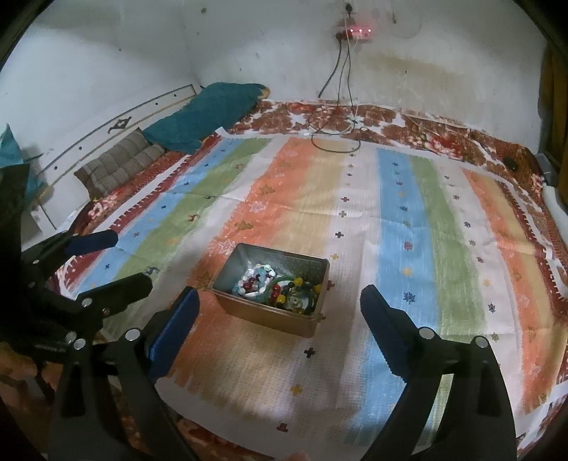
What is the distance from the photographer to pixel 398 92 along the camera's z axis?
0.777m

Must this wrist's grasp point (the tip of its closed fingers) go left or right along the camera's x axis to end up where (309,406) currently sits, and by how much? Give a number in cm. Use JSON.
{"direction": "right", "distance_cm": 3.0}

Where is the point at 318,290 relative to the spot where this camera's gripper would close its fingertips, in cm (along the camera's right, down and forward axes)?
(5.1, 5.0, 18.1)

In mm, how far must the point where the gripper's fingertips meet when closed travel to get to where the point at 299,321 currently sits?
137

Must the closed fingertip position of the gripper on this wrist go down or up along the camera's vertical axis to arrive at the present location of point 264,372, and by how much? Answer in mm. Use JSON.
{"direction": "down", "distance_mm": 143}

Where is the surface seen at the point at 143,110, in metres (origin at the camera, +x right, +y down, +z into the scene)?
(-0.718, -0.626, 0.826)

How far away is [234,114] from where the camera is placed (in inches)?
36.10

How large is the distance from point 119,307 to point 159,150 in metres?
0.918

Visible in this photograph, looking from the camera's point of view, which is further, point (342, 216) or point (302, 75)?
point (302, 75)

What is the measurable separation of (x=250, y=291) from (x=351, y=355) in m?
0.179

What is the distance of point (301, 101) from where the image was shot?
988 millimetres

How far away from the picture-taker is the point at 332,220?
443 millimetres

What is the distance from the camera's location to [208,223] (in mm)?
460

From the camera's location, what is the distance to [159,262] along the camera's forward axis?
1.267 feet

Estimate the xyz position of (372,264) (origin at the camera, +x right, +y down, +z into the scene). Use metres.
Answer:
(0.152, 0.056, 0.351)

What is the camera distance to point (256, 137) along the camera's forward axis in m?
0.810

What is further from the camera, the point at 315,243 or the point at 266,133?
the point at 266,133

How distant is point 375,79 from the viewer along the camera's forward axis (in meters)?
0.785

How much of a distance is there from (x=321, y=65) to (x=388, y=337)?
115.3cm

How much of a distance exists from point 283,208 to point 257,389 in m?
0.363

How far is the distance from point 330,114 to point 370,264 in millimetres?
805

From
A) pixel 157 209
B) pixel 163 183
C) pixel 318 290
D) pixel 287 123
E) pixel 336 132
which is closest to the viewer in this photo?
pixel 318 290

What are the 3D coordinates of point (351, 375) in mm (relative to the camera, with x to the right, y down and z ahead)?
(87, 183, 227)

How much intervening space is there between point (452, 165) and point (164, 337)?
894 millimetres

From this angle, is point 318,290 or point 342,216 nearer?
point 318,290

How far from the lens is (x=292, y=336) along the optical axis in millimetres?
278

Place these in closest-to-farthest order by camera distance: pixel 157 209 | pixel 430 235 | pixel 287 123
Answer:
pixel 430 235
pixel 157 209
pixel 287 123
